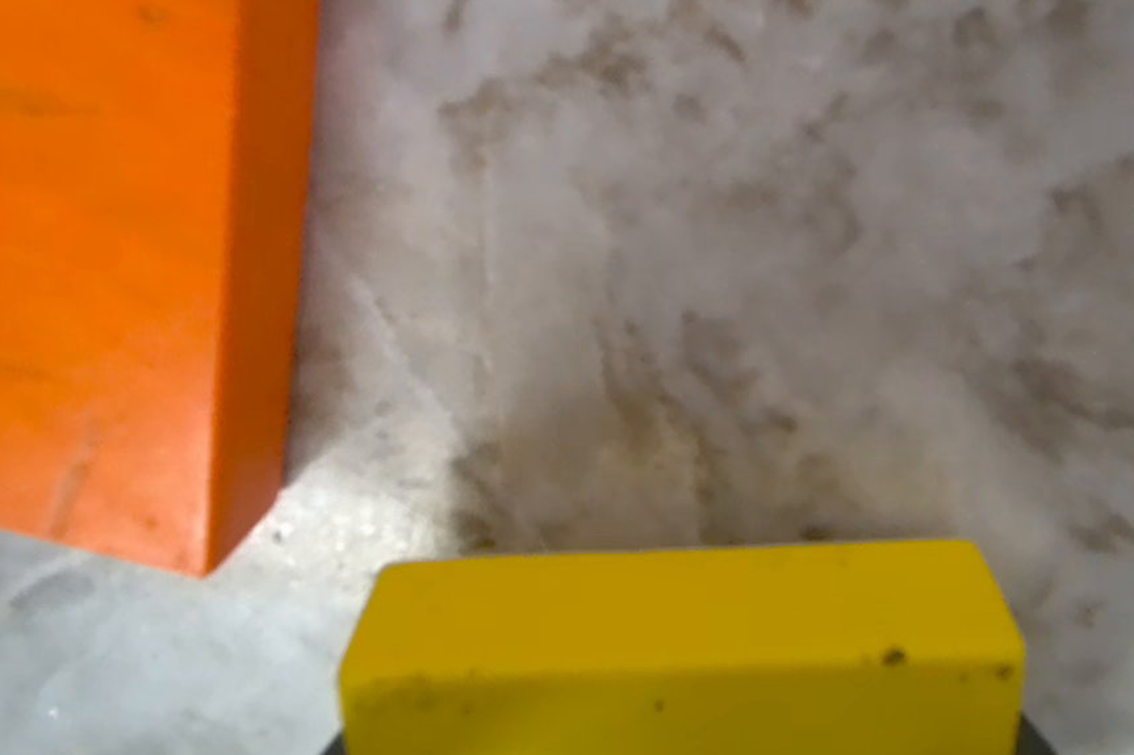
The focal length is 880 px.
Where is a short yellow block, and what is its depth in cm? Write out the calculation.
Location: (720, 730)
Opposite edges: (348, 746), (1017, 720)
Size in the image = sqrt((1017 - 348)**2 + (746 - 720)**2) = 670 px
True size ~ 6.0 cm
Distance = focal length * true size / size in the image = 880 * 6.0 / 670 = 7.9 cm
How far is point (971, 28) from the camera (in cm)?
8.0
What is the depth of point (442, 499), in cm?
9.6
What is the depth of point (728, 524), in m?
0.095
